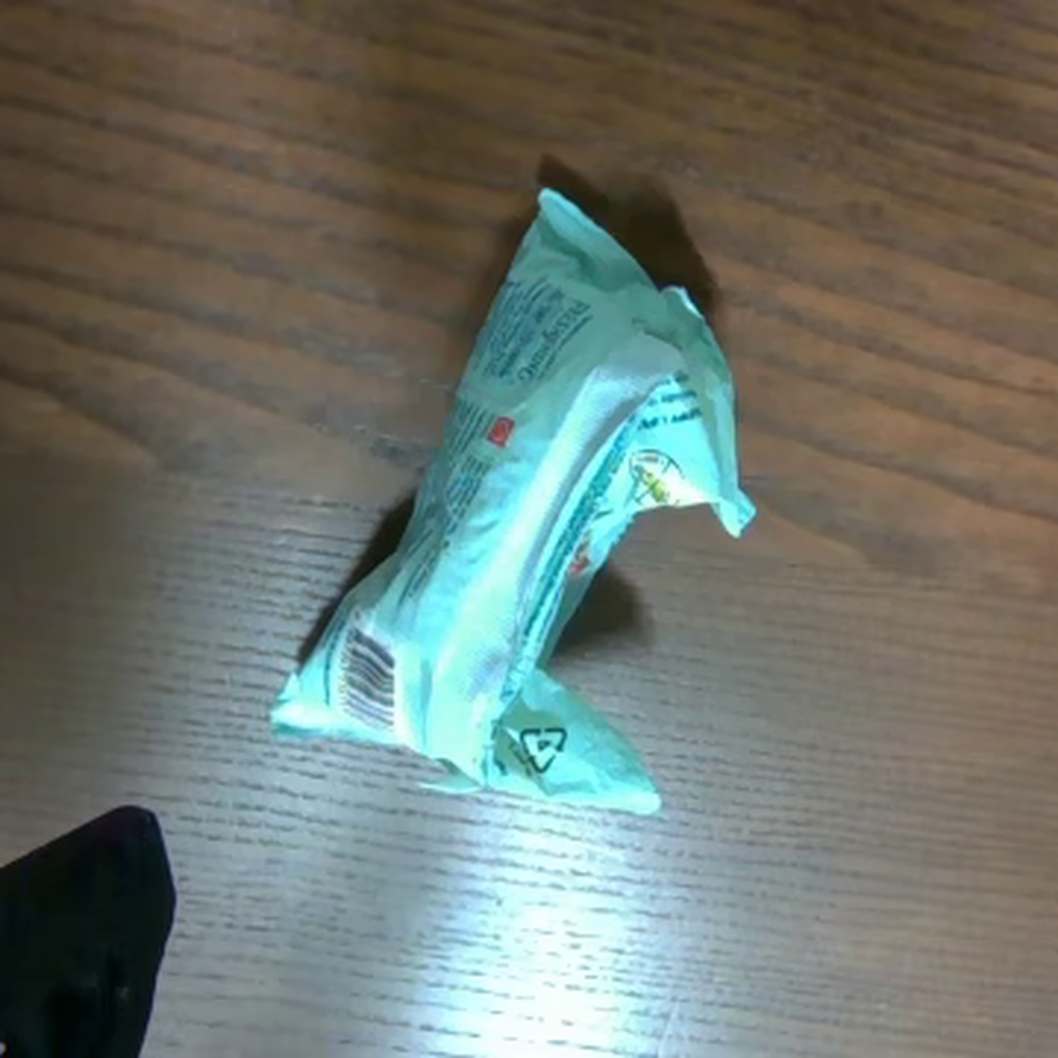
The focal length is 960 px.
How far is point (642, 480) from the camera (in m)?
0.174
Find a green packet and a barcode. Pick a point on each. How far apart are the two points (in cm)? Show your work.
Green packet: at (592, 415), depth ≈ 16.7 cm
Barcode: at (362, 656), depth ≈ 18.3 cm
Gap in the image plane ≈ 6.3 cm
Depth gap = 18.3 - 16.7 = 1.6 cm
Straight-line distance = √(gap in the image plane² + depth gap²) = √(6.3² + 1.6²) = 6.5 cm
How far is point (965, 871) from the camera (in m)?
0.248
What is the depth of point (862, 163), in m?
0.205
